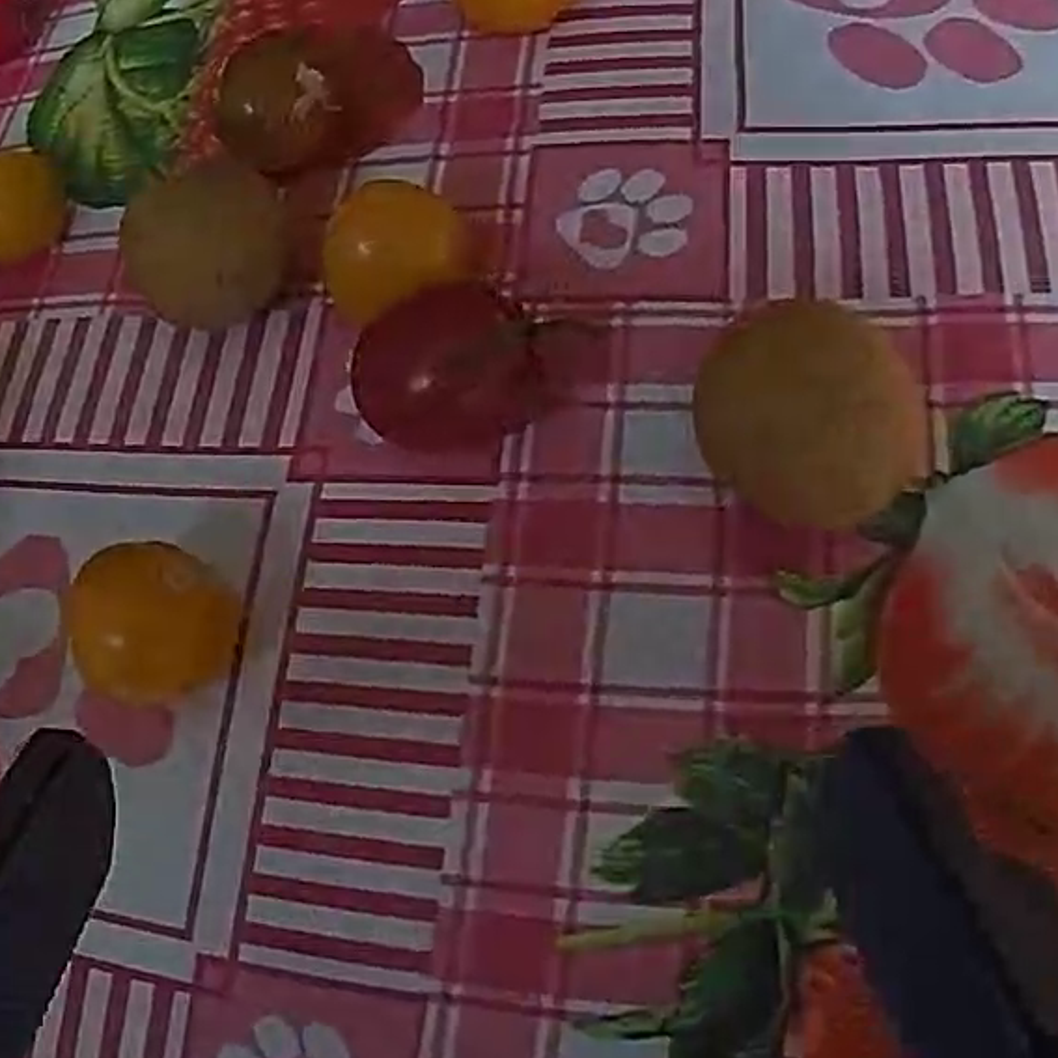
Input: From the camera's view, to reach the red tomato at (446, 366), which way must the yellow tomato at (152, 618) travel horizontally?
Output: right
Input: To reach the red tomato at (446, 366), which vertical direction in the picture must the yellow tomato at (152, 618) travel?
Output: up
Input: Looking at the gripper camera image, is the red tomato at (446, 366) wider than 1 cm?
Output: yep
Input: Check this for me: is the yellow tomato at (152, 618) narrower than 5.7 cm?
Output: yep
